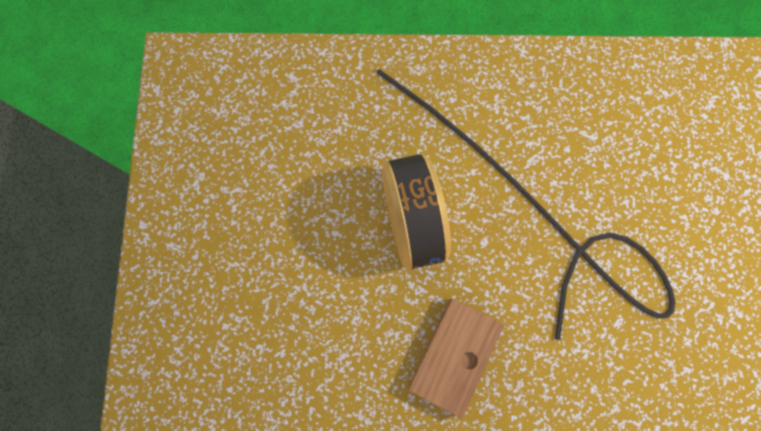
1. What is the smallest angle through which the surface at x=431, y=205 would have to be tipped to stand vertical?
82 degrees
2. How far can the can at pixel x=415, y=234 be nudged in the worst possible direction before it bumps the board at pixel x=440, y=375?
3.2 cm
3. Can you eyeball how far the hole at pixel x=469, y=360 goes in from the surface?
0.7 cm
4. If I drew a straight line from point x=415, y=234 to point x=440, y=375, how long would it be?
11.8 cm
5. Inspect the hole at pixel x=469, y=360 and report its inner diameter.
1.3 cm
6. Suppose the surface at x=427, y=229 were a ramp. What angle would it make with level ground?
30 degrees
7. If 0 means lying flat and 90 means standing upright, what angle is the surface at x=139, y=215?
0 degrees
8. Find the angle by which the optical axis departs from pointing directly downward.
12 degrees
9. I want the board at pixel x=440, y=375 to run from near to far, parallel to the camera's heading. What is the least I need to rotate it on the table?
27 degrees
